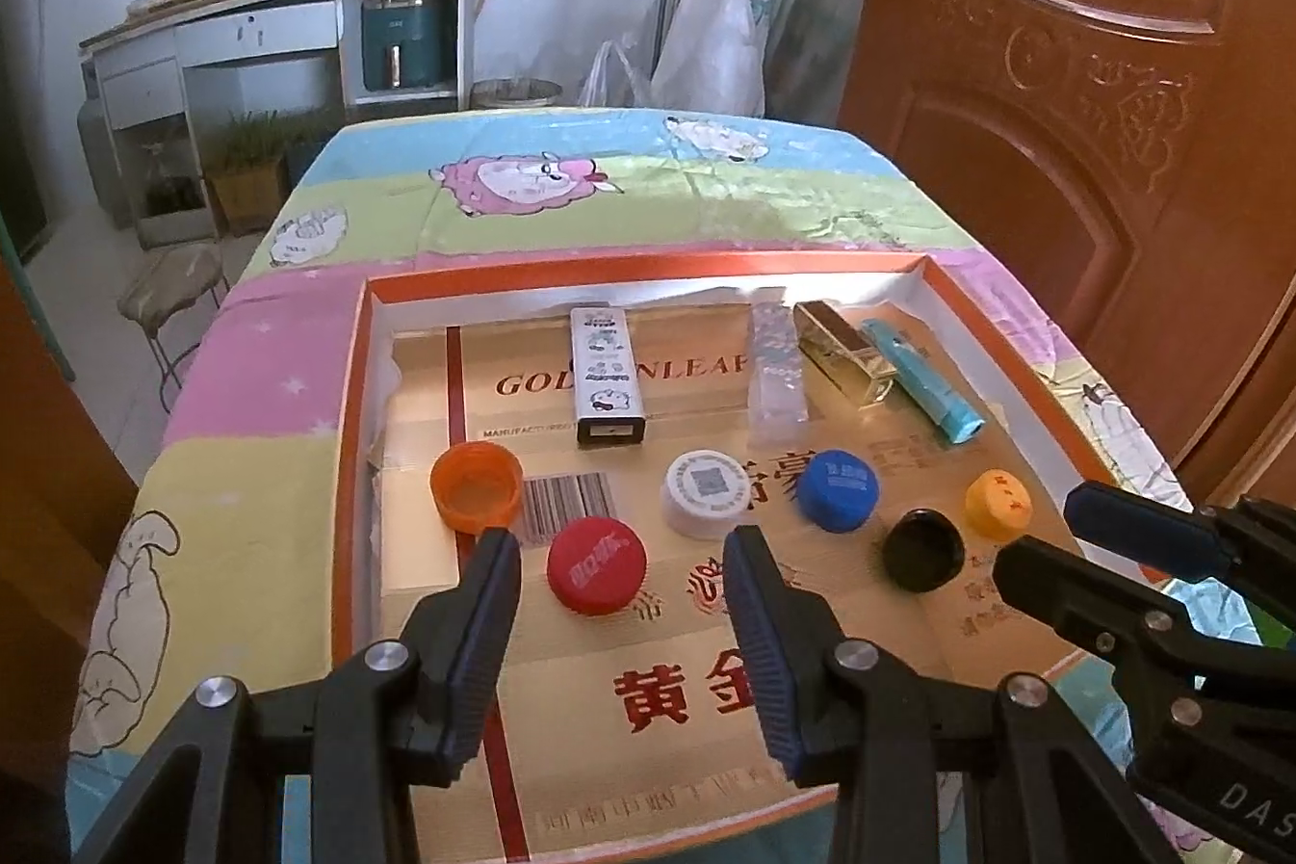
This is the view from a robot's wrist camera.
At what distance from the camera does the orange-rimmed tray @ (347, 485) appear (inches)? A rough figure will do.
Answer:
Around 7 in.
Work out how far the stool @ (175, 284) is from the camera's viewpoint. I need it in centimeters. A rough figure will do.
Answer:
Around 88 cm.
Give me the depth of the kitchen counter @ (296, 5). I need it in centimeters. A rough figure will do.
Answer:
Around 107 cm.
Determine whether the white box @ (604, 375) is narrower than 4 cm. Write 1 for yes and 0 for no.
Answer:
1
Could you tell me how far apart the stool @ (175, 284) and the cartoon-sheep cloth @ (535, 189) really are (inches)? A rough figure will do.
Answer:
Around 38 in.
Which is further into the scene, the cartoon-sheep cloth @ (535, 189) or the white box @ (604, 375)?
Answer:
The cartoon-sheep cloth.
